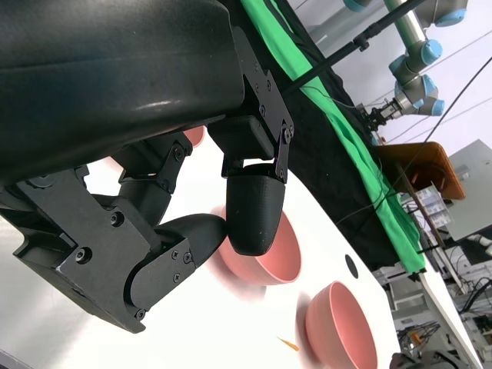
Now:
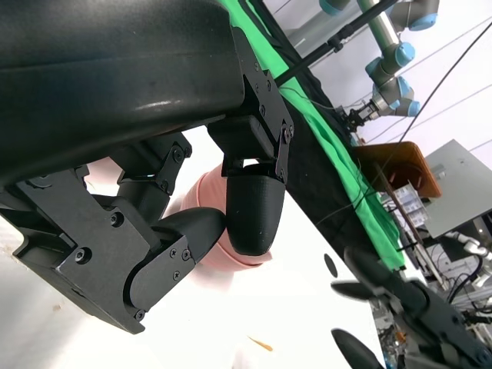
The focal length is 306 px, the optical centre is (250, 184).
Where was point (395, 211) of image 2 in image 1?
[415, 212]
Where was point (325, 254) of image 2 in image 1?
[346, 255]
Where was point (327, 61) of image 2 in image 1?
[349, 58]
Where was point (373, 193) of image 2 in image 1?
[394, 194]
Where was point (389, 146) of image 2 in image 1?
[412, 146]
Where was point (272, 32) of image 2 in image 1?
[294, 30]
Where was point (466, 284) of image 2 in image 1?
[486, 288]
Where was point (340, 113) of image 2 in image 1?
[360, 111]
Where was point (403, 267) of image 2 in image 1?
[424, 270]
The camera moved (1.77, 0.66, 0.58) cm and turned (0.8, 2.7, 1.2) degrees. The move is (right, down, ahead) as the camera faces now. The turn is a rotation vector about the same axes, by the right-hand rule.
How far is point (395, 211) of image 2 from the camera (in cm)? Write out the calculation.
Same point in image 1: (415, 212)
Lens distortion: small
Corrected for the turn = (415, 212) rotated by (-0.8, -2.7, -1.2) degrees = (398, 212)
Shift in x = 398 - 395 = 3 px, too small to triangulate
Depth by eye: about 121.1 cm
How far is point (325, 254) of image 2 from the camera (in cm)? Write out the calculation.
Same point in image 1: (346, 255)
Lens distortion: small
Corrected for the turn = (346, 255) rotated by (-0.8, -2.7, -1.2) degrees = (332, 257)
Shift in x = 332 - 325 = 7 px, too small to triangulate
Depth by eye: about 68.8 cm
